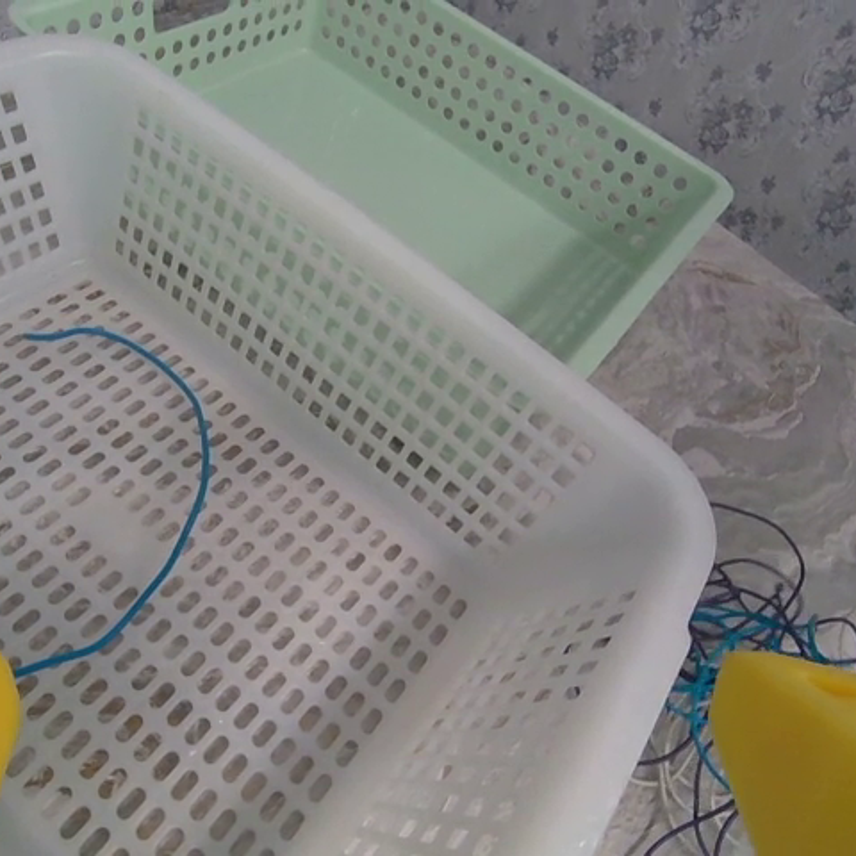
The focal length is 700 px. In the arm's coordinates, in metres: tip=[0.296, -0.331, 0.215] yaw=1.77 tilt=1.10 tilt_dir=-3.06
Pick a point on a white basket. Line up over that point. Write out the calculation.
White basket: at (630, 484)
Going straight down, the gripper lands at: (239, 846)
Gap right in the picture ≈ 0.121 m
Gap up in the picture ≈ 0.108 m
Picture right, in the arm's axes = (cos(yaw), sin(yaw)) = (cos(1.77), sin(1.77)) = (-0.198, 0.980)
Picture up, in the arm's axes = (-sin(yaw), cos(yaw)) = (-0.980, -0.198)
Move = gap right × picture right + gap up × picture up = 0.121 × (-0.198, 0.980) + 0.108 × (-0.980, -0.198) = (-0.130, 0.097) m
Goal = tip + move = (0.296, -0.331) + (-0.130, 0.097) = (0.166, -0.234) m
Length of the move = √((-0.130)² + 0.097²) = 0.162 m
Lined up to begin with (within 0.02 m)? 0.162 ≥ 0.02, so no
